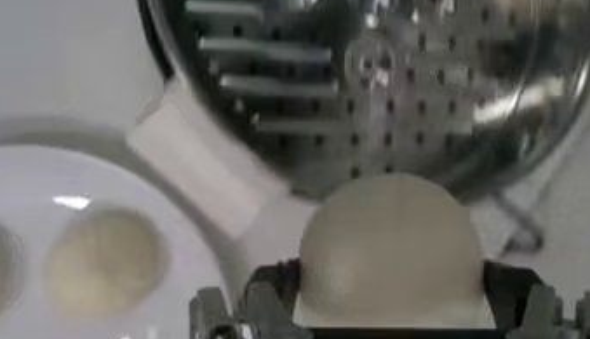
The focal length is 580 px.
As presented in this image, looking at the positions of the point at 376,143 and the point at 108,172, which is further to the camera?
the point at 108,172

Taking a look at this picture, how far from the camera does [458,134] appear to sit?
0.40 meters

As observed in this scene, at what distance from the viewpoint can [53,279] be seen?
470mm

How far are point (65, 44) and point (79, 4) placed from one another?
0.03 m

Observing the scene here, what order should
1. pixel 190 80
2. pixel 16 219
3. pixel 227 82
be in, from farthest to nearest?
pixel 16 219 → pixel 227 82 → pixel 190 80

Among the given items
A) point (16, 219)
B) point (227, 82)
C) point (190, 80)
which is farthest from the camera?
point (16, 219)

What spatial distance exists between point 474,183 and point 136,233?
271mm

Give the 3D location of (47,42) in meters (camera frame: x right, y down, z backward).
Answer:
(-0.191, -0.100, -0.472)

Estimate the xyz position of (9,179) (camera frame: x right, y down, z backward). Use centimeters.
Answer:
(-20.8, 0.7, -45.4)

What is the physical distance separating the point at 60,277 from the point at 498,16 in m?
0.39

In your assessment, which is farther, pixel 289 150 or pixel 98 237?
pixel 98 237

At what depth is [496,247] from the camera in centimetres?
57.5

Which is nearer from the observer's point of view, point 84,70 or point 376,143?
point 376,143

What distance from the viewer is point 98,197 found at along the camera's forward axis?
471 mm

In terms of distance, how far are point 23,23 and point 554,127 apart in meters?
0.40

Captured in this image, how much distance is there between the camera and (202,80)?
0.36 metres

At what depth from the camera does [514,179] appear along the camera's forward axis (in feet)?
1.13

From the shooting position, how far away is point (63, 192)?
465 mm

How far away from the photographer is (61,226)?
0.47 metres

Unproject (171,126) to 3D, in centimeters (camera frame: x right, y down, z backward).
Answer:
(-6.3, -2.3, -31.2)

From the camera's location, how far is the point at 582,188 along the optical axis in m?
0.60

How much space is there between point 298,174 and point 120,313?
20.7cm

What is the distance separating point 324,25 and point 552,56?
162 millimetres
